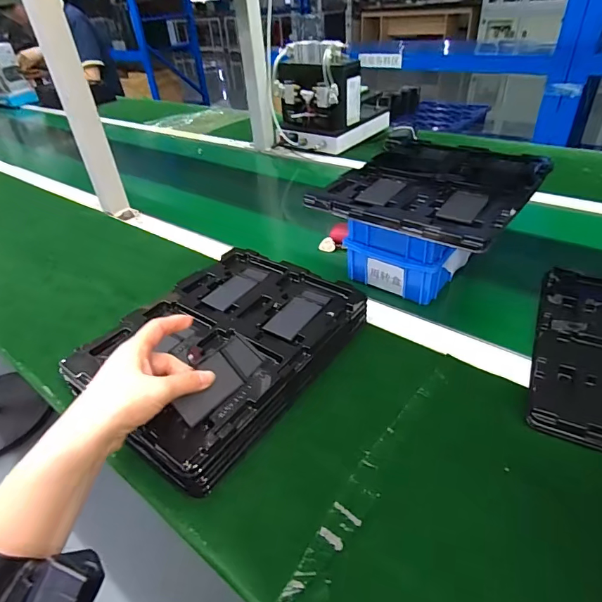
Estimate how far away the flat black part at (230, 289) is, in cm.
51.3
